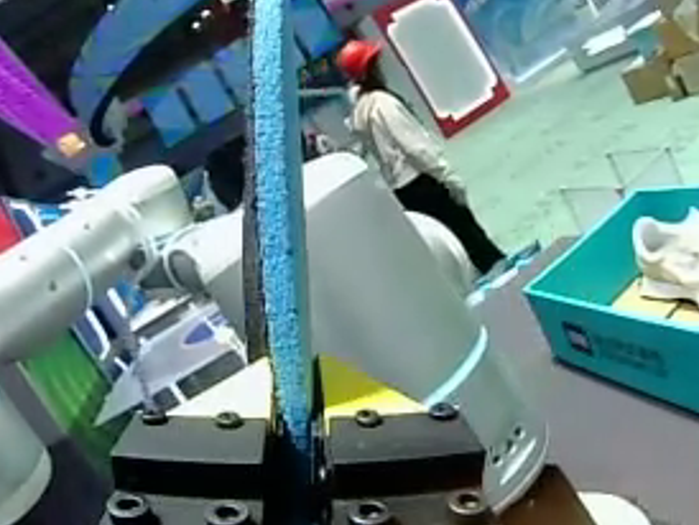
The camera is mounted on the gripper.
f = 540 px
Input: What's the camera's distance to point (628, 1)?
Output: 601 centimeters
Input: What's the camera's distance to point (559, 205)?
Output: 363 centimeters
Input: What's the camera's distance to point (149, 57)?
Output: 705 centimeters
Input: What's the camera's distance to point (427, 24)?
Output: 740 centimeters
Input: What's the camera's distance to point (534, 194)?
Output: 411 centimeters
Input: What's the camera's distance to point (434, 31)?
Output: 743 centimeters
